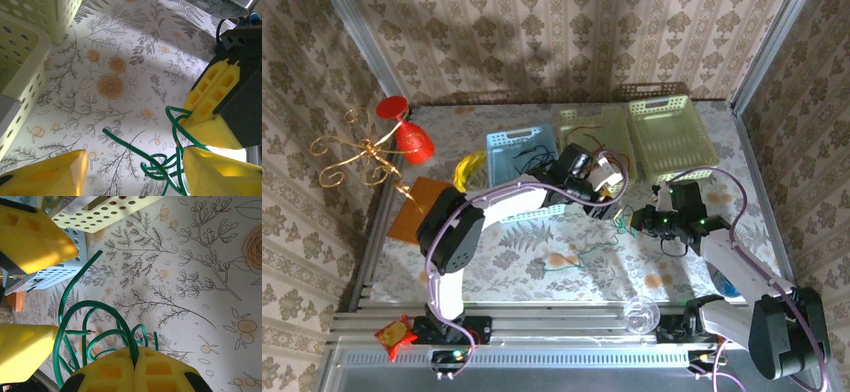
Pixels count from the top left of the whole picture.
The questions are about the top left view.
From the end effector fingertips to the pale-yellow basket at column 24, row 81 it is 0.095 meters.
